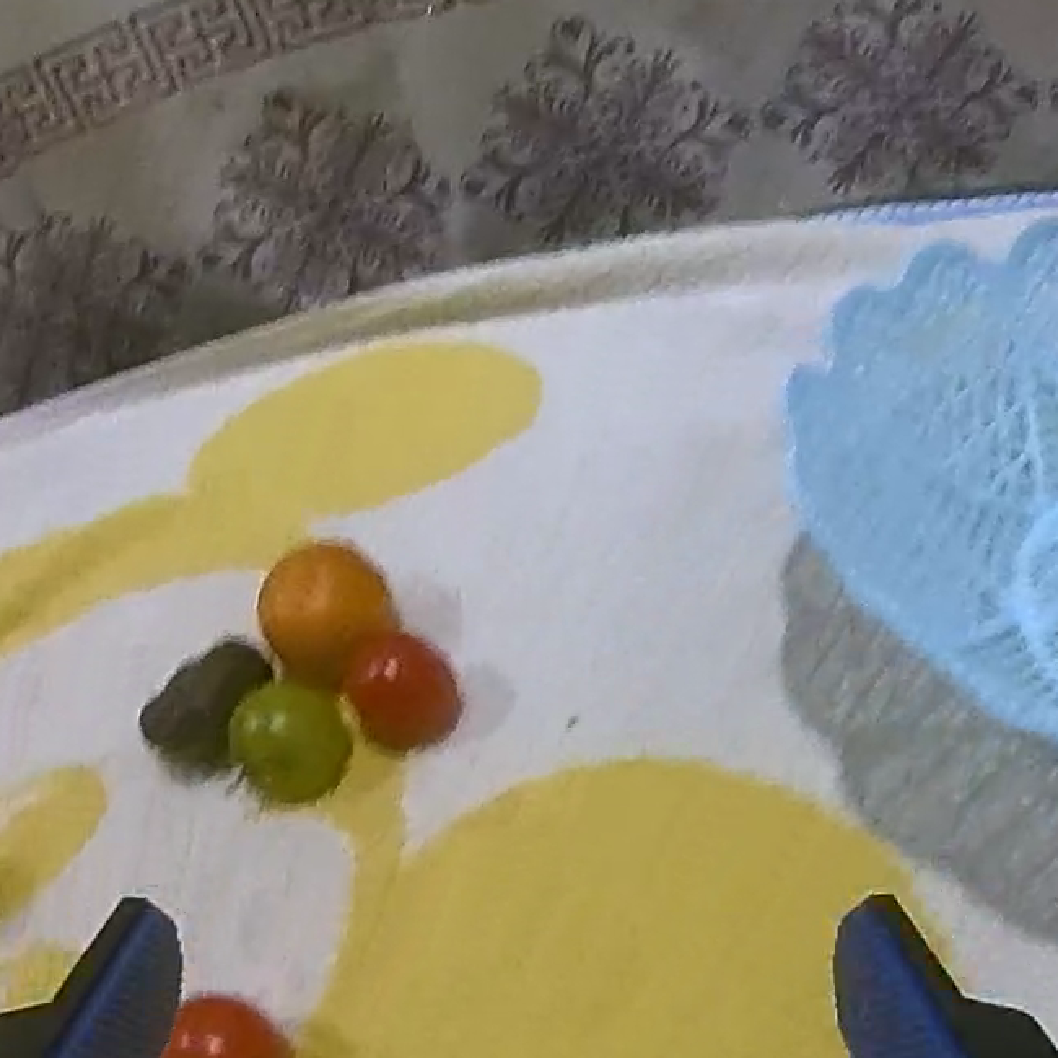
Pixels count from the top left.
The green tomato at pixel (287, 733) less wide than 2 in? yep
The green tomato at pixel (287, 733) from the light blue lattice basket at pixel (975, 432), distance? The real-world distance between the green tomato at pixel (287, 733) and the light blue lattice basket at pixel (975, 432) is approximately 7.7 in.
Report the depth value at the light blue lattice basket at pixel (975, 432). The distance from the camera to the light blue lattice basket at pixel (975, 432) comes out to 9.5 in.
